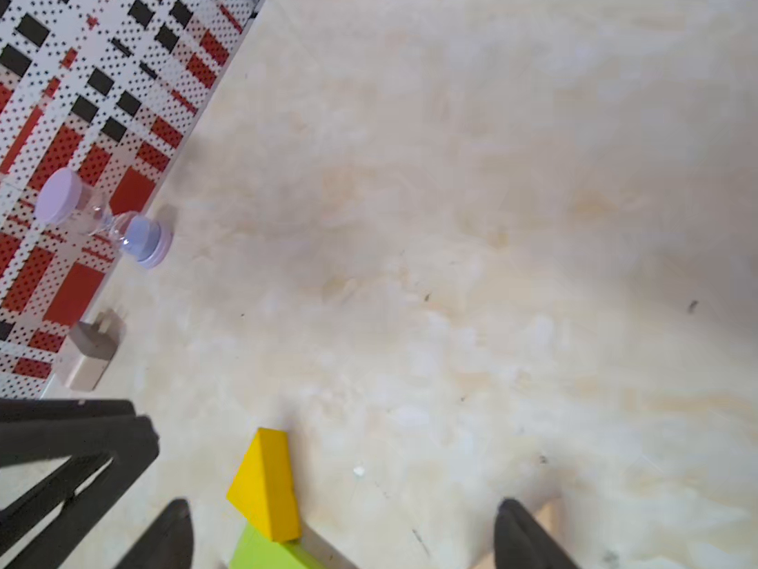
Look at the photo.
Forward distance along the gripper's pointing direction, fingertips to the small tan plug cube @ (90,352), in m? Round it.
0.26
If you want to line up with the small tan plug cube @ (90,352), is it a left or a right move?
left
